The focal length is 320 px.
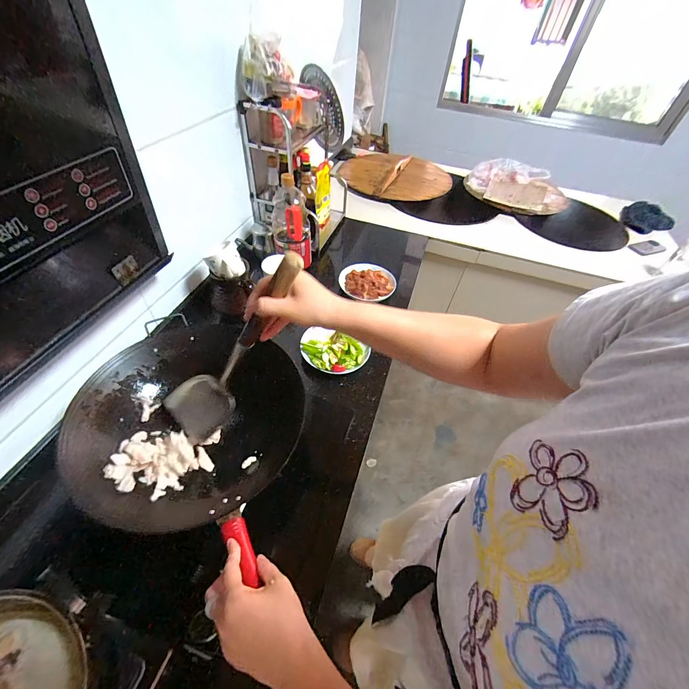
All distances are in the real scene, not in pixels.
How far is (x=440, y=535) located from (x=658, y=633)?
0.989 ft

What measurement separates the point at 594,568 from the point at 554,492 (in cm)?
5.0

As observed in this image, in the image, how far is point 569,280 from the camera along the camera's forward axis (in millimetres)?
1231

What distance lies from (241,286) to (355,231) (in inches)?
27.80

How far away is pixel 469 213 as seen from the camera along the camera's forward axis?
4.945 feet

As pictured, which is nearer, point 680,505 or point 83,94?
point 680,505

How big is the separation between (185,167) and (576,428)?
1073mm

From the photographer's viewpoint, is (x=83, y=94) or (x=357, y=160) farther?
(x=357, y=160)

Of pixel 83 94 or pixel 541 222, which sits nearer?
pixel 83 94

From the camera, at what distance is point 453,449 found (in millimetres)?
1629

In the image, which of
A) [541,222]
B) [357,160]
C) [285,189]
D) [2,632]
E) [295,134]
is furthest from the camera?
[357,160]

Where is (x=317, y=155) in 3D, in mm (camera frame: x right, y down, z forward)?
(-105, -725, 1227)

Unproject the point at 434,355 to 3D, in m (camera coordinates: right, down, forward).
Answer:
(0.118, 0.014, 0.418)

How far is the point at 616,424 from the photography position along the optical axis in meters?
0.213

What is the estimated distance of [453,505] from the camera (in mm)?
471

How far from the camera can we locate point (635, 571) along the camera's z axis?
0.541ft

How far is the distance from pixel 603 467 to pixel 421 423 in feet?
4.674

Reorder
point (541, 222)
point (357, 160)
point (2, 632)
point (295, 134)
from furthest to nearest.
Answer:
point (357, 160), point (541, 222), point (295, 134), point (2, 632)

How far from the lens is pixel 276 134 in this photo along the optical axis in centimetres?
89.9

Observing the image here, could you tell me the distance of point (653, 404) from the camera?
0.200 m

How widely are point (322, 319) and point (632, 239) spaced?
5.568 feet

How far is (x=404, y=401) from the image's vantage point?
5.228ft

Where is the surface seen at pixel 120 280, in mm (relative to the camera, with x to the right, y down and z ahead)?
(-425, -122, 606)
